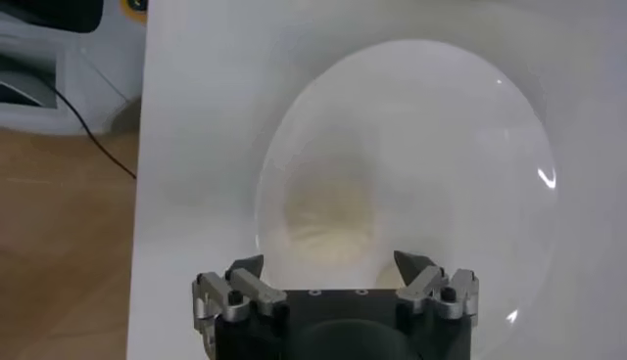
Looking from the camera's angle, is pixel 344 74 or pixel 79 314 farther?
pixel 79 314

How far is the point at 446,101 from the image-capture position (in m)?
0.319

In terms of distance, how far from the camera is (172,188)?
0.913ft

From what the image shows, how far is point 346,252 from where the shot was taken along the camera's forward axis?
31.0cm

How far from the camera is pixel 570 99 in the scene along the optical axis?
369 millimetres

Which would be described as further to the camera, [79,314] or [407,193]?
[79,314]

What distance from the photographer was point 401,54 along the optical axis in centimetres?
29.3

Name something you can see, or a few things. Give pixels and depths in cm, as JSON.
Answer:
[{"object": "plate", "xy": [441, 148], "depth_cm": 32.7}, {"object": "baozi", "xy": [323, 220], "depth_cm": 30.3}]

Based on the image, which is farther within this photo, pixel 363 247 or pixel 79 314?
pixel 79 314

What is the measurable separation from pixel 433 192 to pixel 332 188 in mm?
108

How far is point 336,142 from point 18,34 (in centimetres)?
75.1

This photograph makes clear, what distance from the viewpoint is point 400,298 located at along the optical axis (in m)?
0.156

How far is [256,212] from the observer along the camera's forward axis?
0.282 m

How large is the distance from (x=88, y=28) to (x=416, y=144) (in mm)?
721

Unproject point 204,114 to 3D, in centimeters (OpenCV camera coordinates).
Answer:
(-9.8, -6.0, 28.1)

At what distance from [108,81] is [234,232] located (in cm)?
63.1

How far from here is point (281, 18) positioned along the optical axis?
0.956 feet

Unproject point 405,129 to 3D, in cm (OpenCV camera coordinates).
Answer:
(8.6, -5.3, 31.6)
